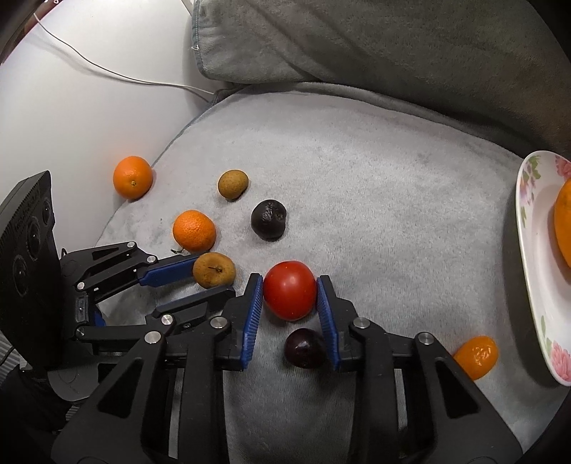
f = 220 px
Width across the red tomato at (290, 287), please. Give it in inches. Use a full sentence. The real-world width of the red tomato at (290, 287) is close to 1.2 in.
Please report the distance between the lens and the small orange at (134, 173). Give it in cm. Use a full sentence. From the viewpoint of this photo, the small orange at (134, 173) is 24.4 cm away.
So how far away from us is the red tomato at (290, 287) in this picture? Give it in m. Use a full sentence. In camera coordinates, the red tomato at (290, 287) has a depth of 0.108 m.
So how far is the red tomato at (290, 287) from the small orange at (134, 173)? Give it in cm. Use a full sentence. The real-world distance between the red tomato at (290, 287) and the small orange at (134, 173) is approximately 27.2 cm.
